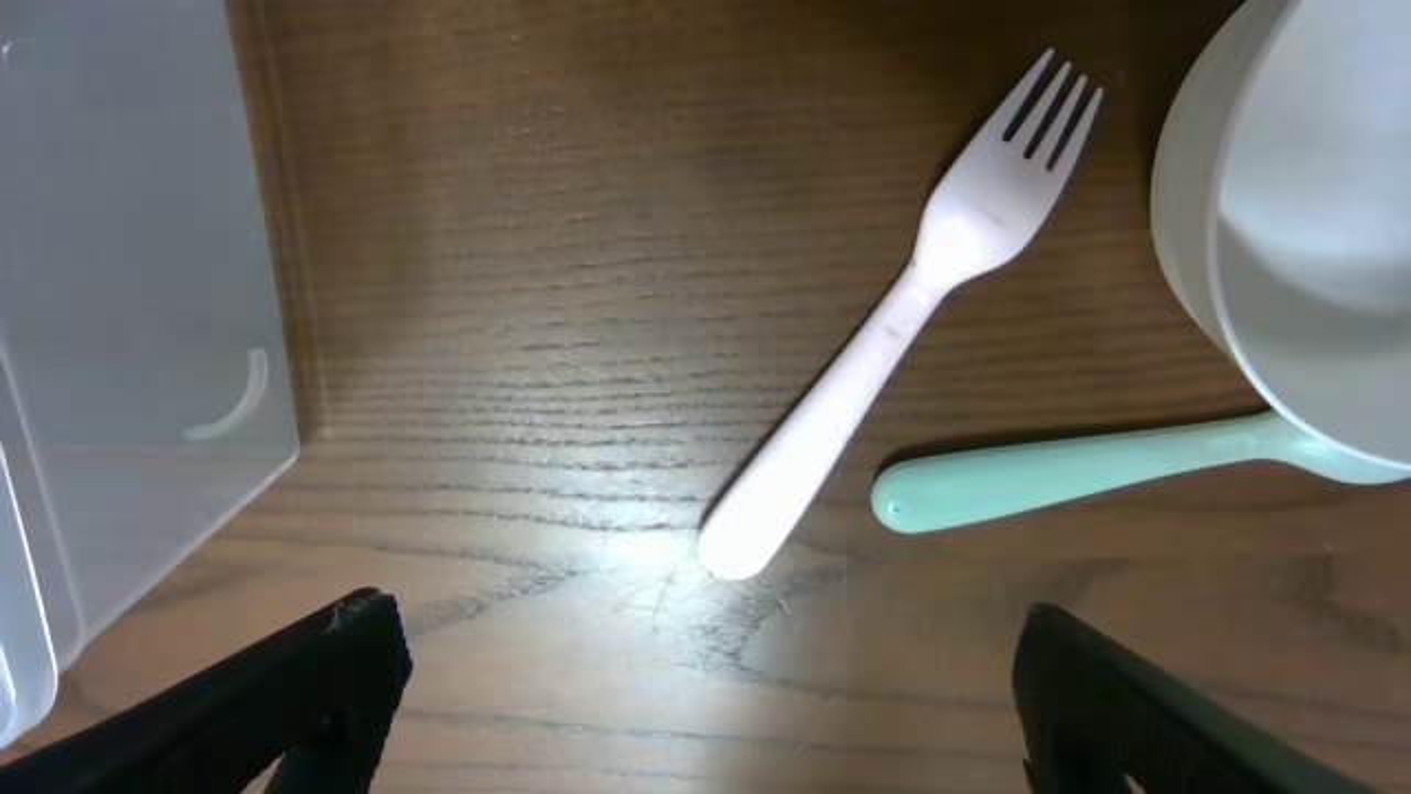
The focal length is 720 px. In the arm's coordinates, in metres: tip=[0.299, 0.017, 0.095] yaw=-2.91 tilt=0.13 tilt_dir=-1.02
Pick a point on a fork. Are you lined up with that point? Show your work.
Fork: pixel (993, 201)
Going straight down, the gripper lands at: (717, 403)
Offset right in the image ~ 0.064 m
Offset up in the image ~ 0.056 m
Image right, in the arm's axes = (cos(yaw), sin(yaw)) = (cos(-2.91), sin(-2.91)) = (-0.973, -0.230)
Image up, in the arm's axes = (-sin(yaw), cos(yaw)) = (0.230, -0.973)
Move = offset right * image right + offset up * image up = 0.064 * (-0.973, -0.230) + 0.056 * (0.230, -0.973) = (-0.049, -0.069) m
Target = tip + move = (0.299, 0.017) + (-0.049, -0.069) = (0.250, -0.052) m
Length of the move = sqrt((-0.049)**2 + (-0.069)**2) = 0.085 m
Lined up (within 0.02 m)? 0.085 >= 0.02, so no
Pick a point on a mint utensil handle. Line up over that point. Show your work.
Mint utensil handle: pixel (942, 492)
Going straight down, the gripper lands at: (717, 403)
Offset right in the image ~ 0.063 m
Offset up in the image ~ -0.023 m
Image right, in the arm's axes = (cos(yaw), sin(yaw)) = (cos(-2.91), sin(-2.91)) = (-0.973, -0.230)
Image up, in the arm's axes = (-sin(yaw), cos(yaw)) = (0.230, -0.973)
Move = offset right * image right + offset up * image up = 0.063 * (-0.973, -0.230) + (-0.023) * (0.230, -0.973) = (-0.067, 0.008) m
Target = tip + move = (0.299, 0.017) + (-0.067, 0.008) = (0.232, 0.025) m
Length of the move = sqrt((-0.067)**2 + 0.008**2) = 0.067 m
Already lined up (within 0.02 m)? 0.067 >= 0.02, so no
